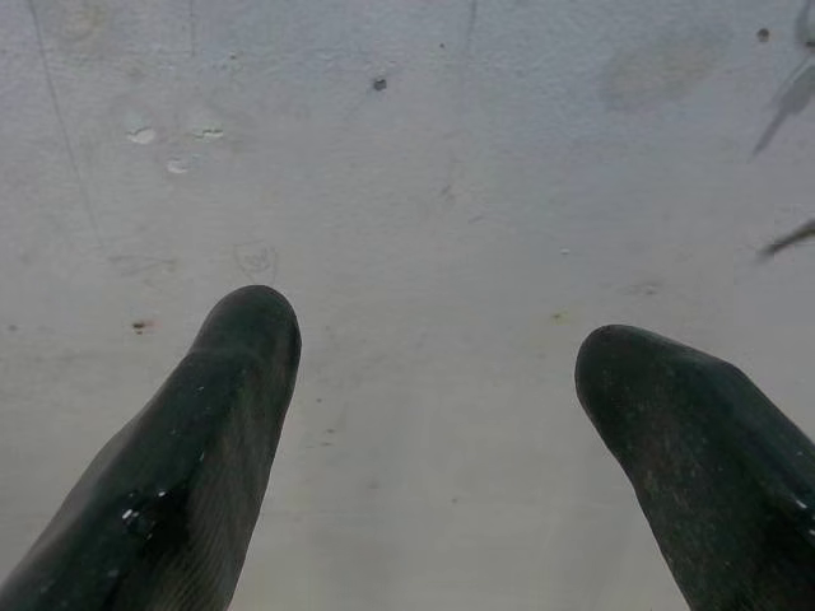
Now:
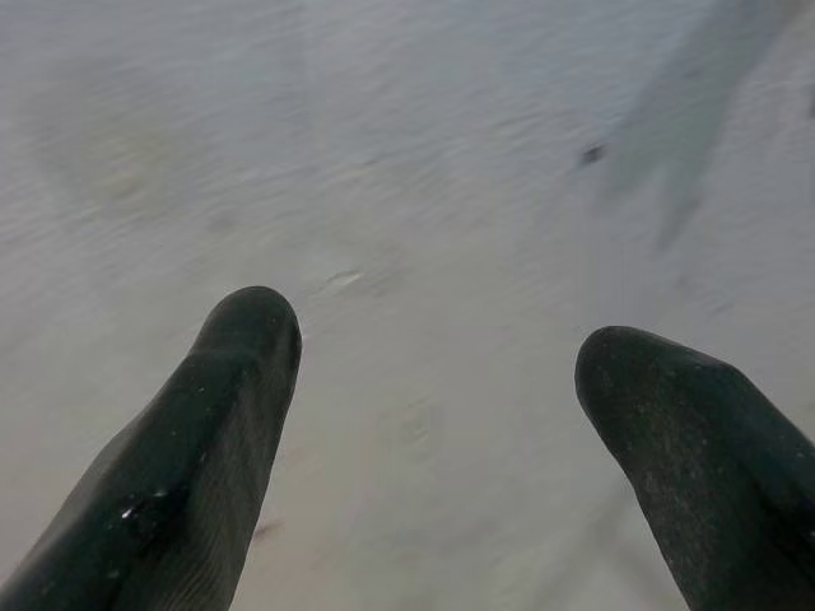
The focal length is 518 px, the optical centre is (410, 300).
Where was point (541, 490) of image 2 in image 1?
[328, 348]
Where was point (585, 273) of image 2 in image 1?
[346, 175]
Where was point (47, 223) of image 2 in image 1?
out of view
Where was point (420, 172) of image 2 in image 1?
[234, 82]
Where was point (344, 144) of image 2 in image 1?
[186, 54]
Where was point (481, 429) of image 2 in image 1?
[280, 283]
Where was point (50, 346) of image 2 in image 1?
out of view
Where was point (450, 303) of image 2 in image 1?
[255, 178]
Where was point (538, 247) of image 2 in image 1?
[312, 150]
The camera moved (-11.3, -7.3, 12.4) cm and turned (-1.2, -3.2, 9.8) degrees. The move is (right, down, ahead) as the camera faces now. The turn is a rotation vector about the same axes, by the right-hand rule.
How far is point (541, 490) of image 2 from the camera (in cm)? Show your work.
Match in image 1: (328, 348)
Lens distortion: small
With the camera's turn undone = (328, 348) rotated by (1.2, 3.2, -9.8) degrees = (366, 348)
Disparity in x = 366 - 541 = -175 px
Pixels from centre = 366 - 410 = -44 px
Depth = (focal length * move right - pixels from centre * move ahead) / disparity = (518 * (-11.3) - (-44) * 12.4) / (-175) = (-5853.4 - (-545.6)) / (-175) = -5307.8 / (-175) = 30.3 cm
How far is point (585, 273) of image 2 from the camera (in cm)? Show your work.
Match in image 1: (346, 175)
Lens distortion: small
With the camera's turn undone = (346, 175) rotated by (1.2, 3.2, -9.8) degrees = (354, 175)
Disparity in x = 354 - 585 = -231 px
Pixels from centre = 354 - 410 = -56 px
Depth = (focal length * move right - pixels from centre * move ahead) / disparity = (518 * (-11.3) - (-56) * 12.4) / (-231) = (-5853.4 - (-694.4)) / (-231) = -5159 / (-231) = 22.3 cm
